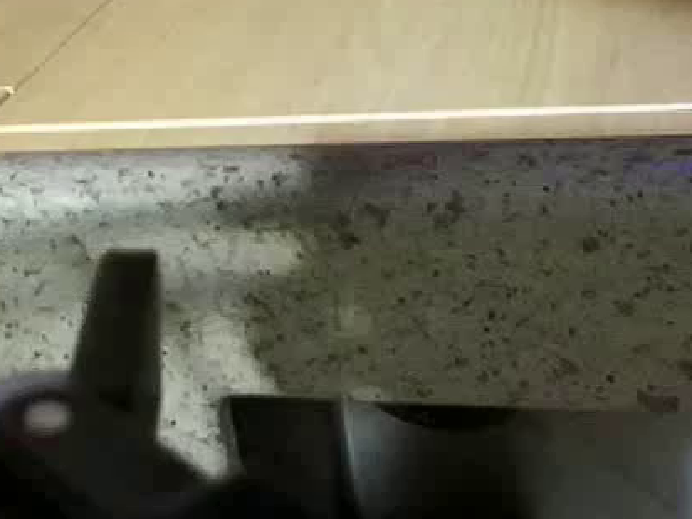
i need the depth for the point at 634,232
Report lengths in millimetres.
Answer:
about 405mm
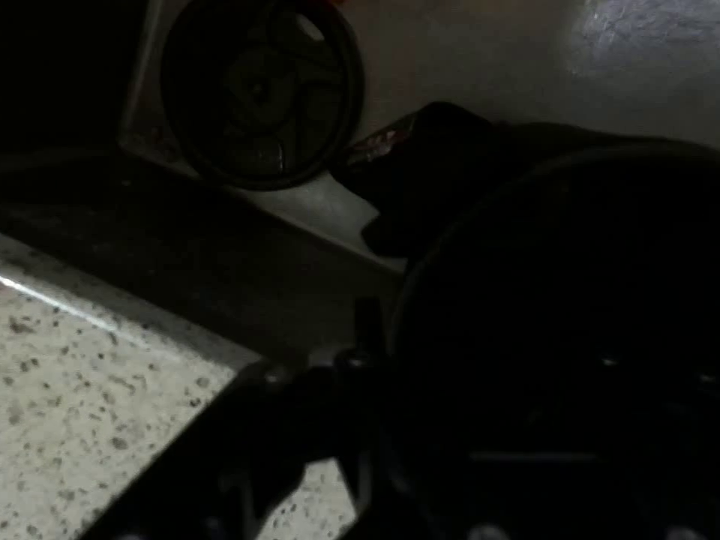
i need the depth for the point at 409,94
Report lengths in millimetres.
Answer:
about 279mm
